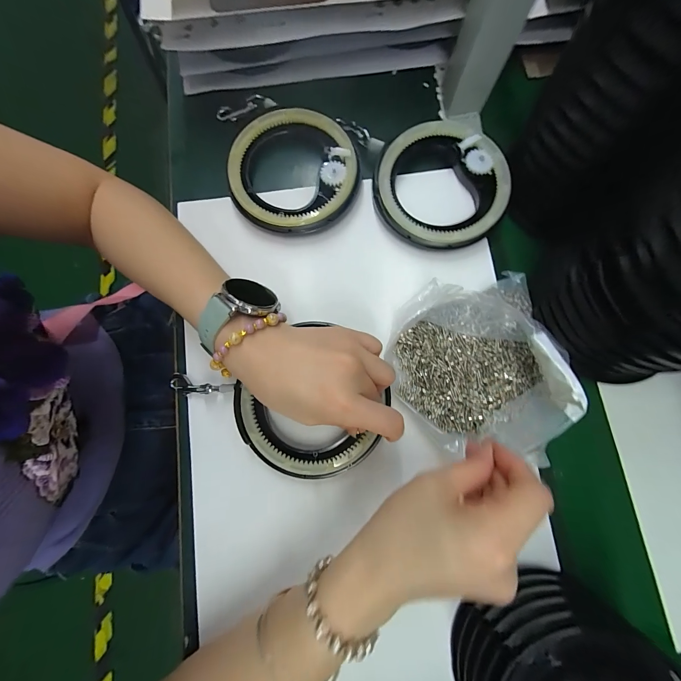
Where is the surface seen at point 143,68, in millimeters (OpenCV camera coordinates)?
(-861, -1186, 1339)

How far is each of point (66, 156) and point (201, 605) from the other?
364 mm

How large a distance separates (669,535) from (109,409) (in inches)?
21.32

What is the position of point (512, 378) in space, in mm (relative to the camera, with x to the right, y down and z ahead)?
(149, 33, 266)

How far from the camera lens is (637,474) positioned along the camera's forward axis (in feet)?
0.921

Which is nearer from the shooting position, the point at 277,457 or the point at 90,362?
the point at 277,457

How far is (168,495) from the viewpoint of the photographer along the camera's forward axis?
36.4 cm

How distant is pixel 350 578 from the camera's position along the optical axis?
17.4 centimetres

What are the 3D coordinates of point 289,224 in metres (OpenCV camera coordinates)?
(-0.048, -0.109, 0.290)

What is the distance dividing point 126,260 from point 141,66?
174.3 cm

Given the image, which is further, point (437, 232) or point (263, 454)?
point (437, 232)

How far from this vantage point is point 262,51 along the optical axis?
0.978 feet

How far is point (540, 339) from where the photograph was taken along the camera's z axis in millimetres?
220

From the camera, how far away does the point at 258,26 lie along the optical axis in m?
0.285

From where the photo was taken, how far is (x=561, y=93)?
0.235 meters

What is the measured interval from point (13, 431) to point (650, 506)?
18.50 inches

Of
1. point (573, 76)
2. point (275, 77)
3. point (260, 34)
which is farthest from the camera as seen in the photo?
point (275, 77)

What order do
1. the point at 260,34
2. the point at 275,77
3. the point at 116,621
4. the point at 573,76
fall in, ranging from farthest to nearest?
the point at 116,621, the point at 275,77, the point at 260,34, the point at 573,76

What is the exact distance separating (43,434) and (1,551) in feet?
0.216

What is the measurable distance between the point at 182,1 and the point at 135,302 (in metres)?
0.311

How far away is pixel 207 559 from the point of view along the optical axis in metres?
0.263

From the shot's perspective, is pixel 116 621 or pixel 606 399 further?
pixel 116 621

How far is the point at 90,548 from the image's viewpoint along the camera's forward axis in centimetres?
33.8
